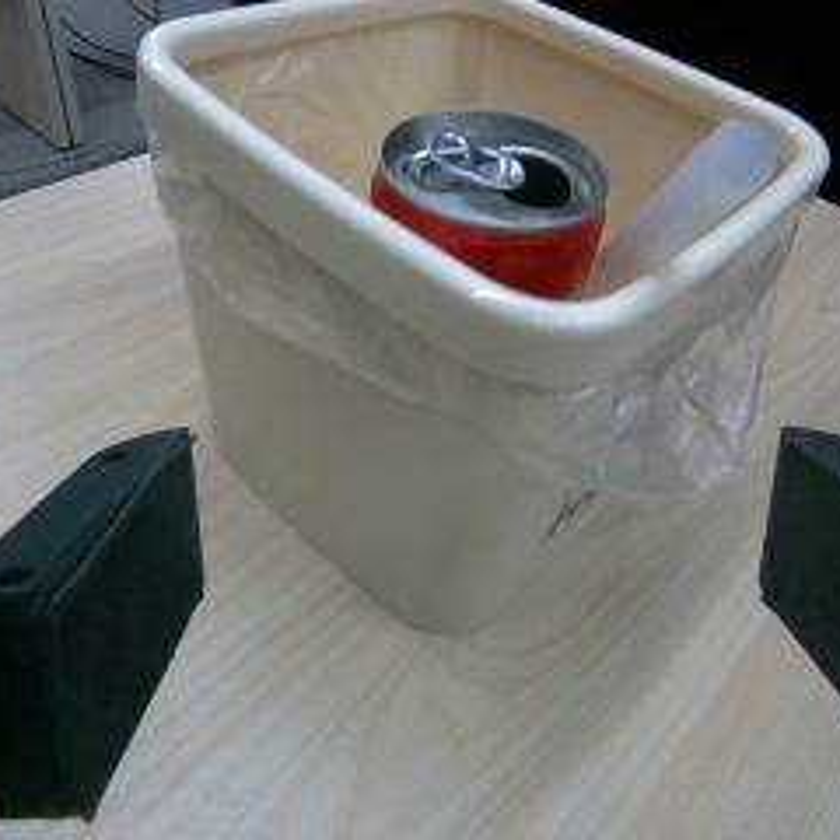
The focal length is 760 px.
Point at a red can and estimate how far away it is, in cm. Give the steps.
Position in the image: (495, 197)
Edge pixels: (389, 136), (599, 241)
Span in the image = √((599 - 389)² + (241 - 136)²) = 235 px
Real span ≈ 5.6 cm
Depth = focal length · real span / span in the image = 760 · 5.6 / 235 = 18.1 cm
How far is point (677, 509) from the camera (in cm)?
31.6
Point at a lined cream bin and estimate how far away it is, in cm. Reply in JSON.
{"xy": [383, 456], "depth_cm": 21.1}
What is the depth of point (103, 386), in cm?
31.8
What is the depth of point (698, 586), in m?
0.29
